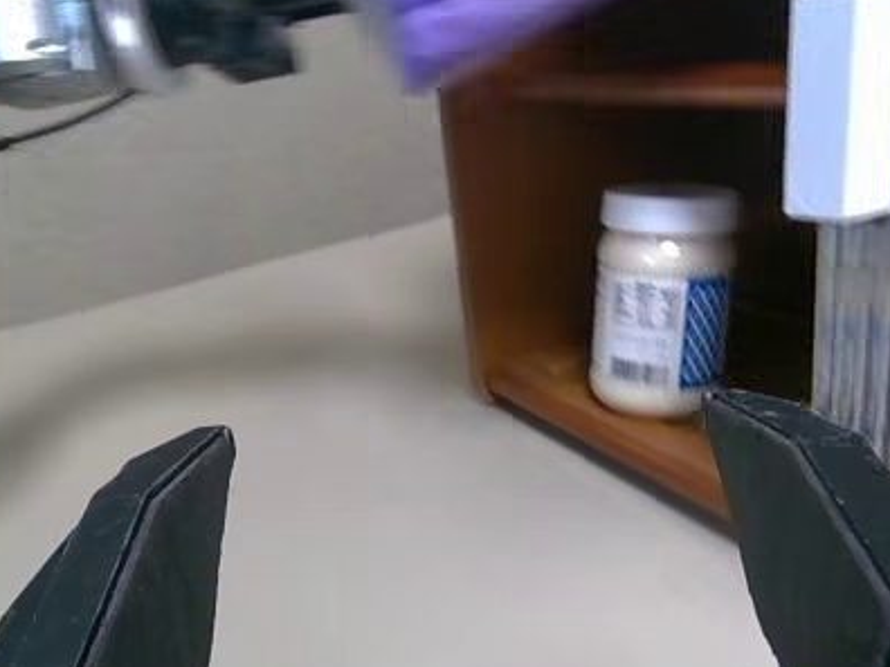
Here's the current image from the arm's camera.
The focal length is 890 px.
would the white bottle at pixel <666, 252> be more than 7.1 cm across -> No
